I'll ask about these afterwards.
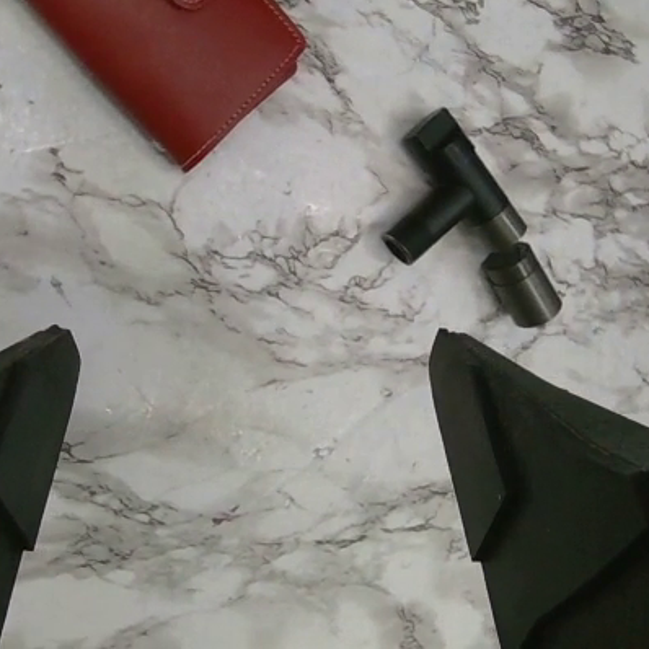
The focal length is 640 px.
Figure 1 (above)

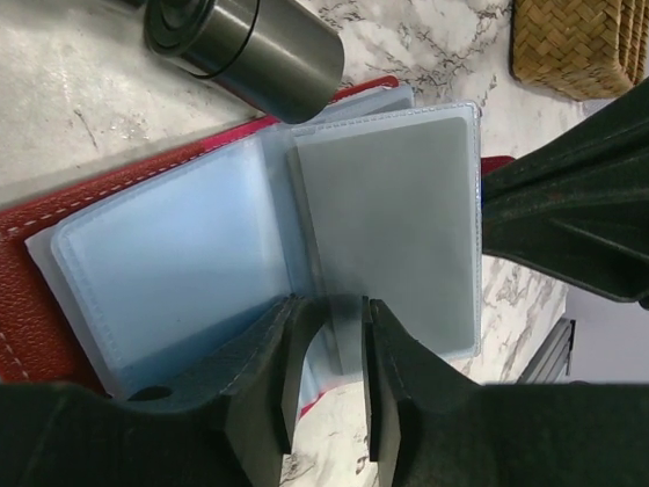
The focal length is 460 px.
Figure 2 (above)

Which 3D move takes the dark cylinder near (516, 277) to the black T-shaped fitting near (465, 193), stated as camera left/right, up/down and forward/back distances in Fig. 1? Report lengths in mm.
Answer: 33 millimeters left, 42 millimeters up and 21 millimeters back
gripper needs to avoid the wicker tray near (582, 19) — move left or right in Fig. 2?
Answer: left
